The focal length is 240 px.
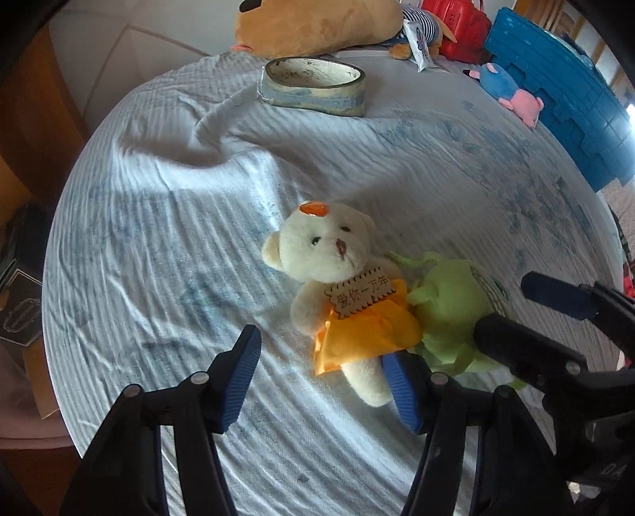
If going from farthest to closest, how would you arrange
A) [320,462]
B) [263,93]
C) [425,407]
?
[263,93]
[320,462]
[425,407]

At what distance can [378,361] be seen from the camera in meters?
0.100

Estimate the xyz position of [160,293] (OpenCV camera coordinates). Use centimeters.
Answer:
(-9.7, 1.6, 12.9)

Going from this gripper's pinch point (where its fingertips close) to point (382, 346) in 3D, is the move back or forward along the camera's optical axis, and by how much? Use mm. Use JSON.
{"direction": "back", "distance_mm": 37}

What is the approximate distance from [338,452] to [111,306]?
170 millimetres

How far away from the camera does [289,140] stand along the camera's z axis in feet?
0.614

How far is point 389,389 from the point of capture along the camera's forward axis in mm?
99

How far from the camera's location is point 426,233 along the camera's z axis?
0.544 feet

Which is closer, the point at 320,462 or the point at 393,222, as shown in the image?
the point at 320,462

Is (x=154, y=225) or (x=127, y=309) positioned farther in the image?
(x=154, y=225)

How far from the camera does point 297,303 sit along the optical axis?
105 millimetres

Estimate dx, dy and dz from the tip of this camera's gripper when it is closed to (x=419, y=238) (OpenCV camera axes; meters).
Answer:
(0.074, -0.057, 0.033)

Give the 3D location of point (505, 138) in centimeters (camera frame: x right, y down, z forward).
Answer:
(31.4, -21.8, 27.1)

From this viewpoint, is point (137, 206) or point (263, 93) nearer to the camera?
point (137, 206)

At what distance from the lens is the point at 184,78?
0.771 feet

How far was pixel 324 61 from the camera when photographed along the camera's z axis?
19.2cm

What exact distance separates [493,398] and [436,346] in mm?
42

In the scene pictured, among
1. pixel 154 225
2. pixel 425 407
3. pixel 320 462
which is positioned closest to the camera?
pixel 425 407

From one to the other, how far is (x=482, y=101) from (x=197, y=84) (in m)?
0.525

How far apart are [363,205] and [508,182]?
0.217 metres

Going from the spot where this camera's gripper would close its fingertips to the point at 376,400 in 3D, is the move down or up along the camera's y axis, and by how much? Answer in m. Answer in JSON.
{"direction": "down", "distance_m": 0.027}

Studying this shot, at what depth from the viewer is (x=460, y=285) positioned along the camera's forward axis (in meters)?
0.097

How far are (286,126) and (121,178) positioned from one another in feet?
0.527

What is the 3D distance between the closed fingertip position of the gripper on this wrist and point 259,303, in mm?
36

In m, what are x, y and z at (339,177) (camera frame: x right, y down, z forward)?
(0.017, -0.069, 0.175)

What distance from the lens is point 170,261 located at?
138 millimetres

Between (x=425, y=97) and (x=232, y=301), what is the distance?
36.5cm
